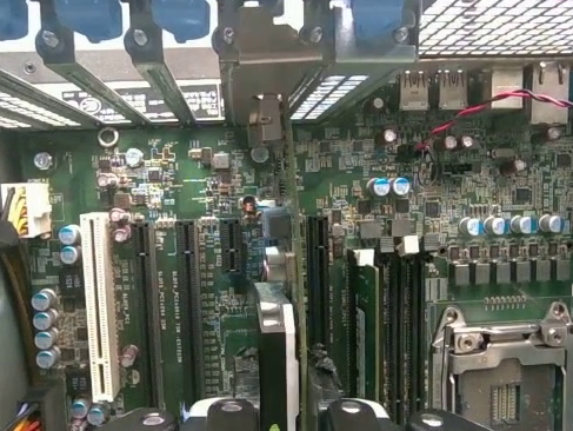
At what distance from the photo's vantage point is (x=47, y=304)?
20.6 cm

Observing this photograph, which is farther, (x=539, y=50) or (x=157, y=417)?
(x=539, y=50)

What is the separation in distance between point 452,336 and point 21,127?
0.729 ft

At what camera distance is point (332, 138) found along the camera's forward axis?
0.223 meters

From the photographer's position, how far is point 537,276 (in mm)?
234

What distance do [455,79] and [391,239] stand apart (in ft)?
0.251

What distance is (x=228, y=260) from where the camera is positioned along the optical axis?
214 millimetres

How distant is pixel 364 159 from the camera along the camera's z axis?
8.85 inches

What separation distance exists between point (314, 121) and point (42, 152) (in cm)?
12.6

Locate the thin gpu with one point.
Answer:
(279, 376)

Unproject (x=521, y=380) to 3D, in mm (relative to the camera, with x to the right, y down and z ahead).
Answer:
(119, 84, 238)

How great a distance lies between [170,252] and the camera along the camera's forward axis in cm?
21.7

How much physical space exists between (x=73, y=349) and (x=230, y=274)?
83 mm

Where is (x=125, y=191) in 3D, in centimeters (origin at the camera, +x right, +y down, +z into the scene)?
(-7.5, -1.1, 21.3)

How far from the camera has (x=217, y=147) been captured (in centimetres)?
21.7

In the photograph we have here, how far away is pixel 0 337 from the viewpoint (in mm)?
193

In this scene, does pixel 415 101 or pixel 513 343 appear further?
pixel 513 343

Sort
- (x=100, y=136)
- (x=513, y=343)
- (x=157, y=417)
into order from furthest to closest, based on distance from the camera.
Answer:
(x=513, y=343) > (x=100, y=136) > (x=157, y=417)

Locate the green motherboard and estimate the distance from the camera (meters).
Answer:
[427, 201], 0.229 meters
